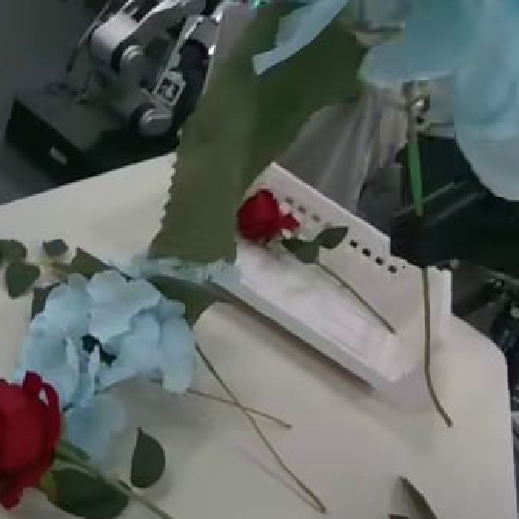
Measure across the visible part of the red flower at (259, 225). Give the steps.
Real span ≈ 7.4 cm
Edges: (245, 239), (280, 206)
Span in the image = √((280 − 245)² + (239 − 206)²) = 48 px
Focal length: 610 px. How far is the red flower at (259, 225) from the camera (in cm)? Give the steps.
Depth = focal length × real span / span in the image = 610 × 7.4 / 48 = 94.0 cm
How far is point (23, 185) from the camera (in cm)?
220.4
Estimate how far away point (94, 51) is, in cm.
211.7
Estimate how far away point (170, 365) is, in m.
0.50
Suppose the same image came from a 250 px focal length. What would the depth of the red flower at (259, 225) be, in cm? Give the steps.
Depth = focal length × real span / span in the image = 250 × 7.4 / 48 = 38.5 cm
